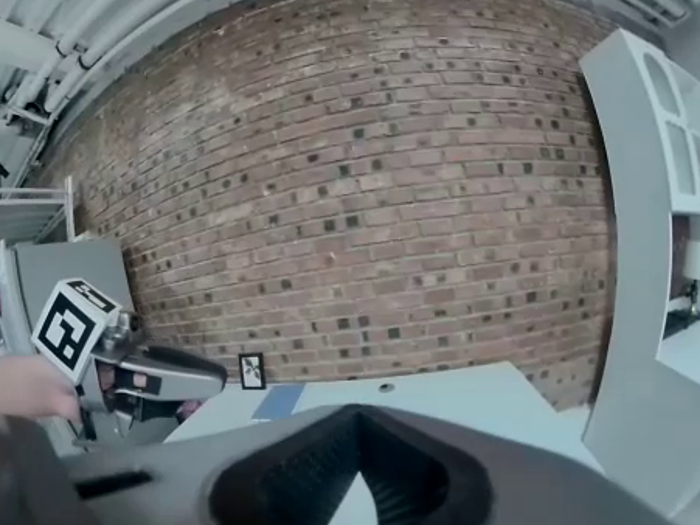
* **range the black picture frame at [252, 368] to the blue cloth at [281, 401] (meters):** 0.196
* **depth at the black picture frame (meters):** 0.876
